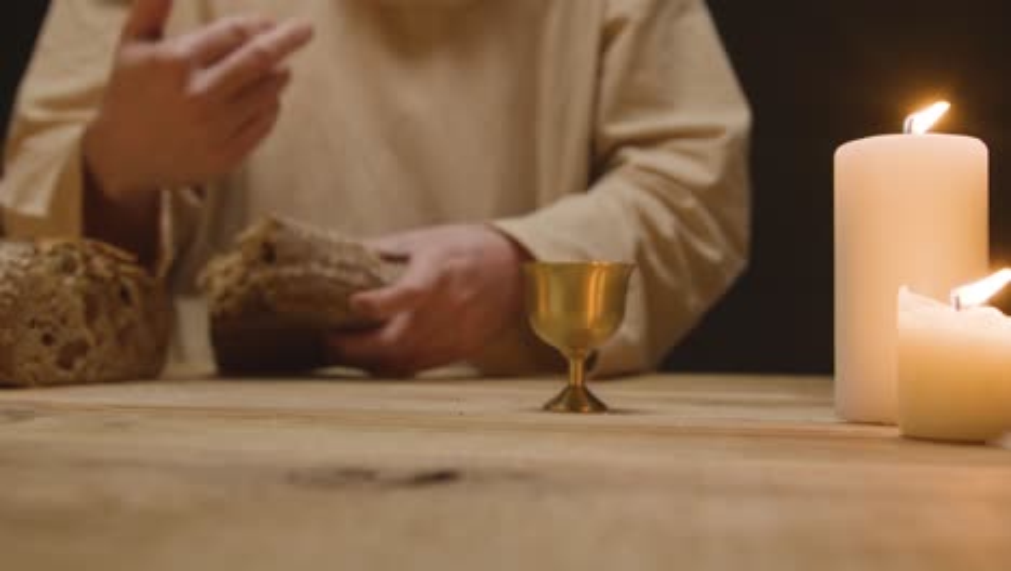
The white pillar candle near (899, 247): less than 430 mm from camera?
Nope
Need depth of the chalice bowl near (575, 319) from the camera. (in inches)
37.7 in.
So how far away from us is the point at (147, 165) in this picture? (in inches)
The camera is 54.1 in from the point at (147, 165).
